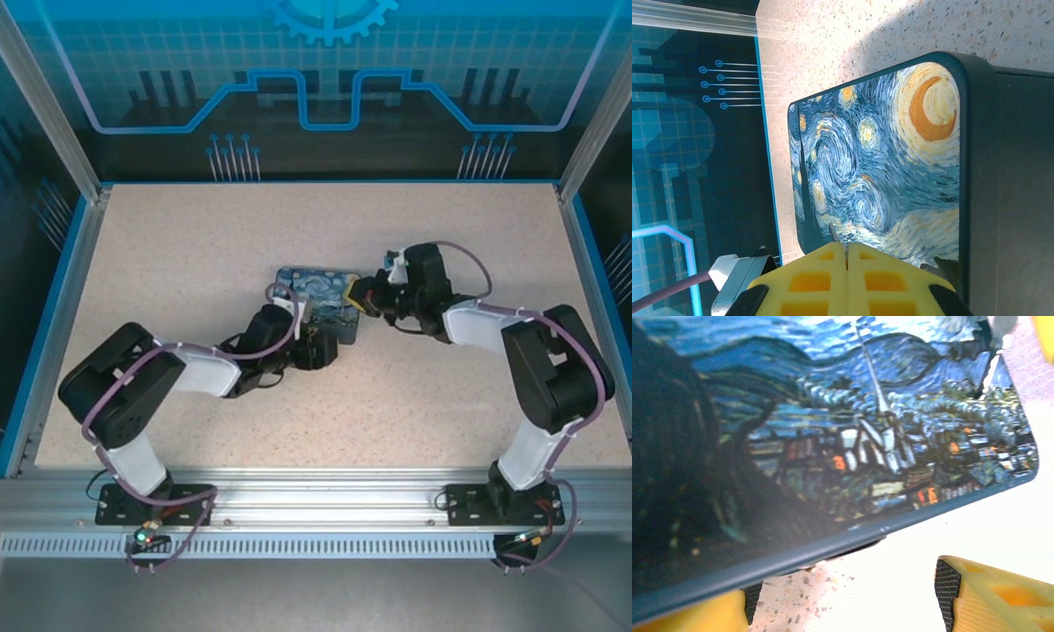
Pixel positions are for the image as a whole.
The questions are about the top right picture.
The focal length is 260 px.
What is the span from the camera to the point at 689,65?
63.3 cm

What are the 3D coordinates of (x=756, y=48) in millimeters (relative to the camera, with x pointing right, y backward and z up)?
(-238, -701, 307)

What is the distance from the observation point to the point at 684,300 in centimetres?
62.4

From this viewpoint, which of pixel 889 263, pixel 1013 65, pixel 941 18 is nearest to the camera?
pixel 889 263

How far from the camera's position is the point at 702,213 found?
646 millimetres

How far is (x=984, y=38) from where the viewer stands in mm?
139

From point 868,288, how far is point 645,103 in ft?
2.371

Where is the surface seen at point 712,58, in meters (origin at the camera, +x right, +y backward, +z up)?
(-0.337, -0.657, 0.263)

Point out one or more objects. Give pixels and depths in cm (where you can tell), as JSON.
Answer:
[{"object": "key", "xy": [833, 230], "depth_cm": 15.9}, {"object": "lid", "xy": [882, 164]}]

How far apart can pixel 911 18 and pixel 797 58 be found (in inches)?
10.04

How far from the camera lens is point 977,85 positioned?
7.9 cm

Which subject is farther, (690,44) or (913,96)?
(690,44)

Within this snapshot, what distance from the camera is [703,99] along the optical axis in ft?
2.125

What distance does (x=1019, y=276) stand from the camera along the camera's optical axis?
3.69 inches

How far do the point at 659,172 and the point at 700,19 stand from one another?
1.254 ft

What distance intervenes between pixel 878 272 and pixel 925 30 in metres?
0.164

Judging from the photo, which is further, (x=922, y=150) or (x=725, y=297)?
(x=725, y=297)

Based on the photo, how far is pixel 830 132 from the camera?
0.144 meters
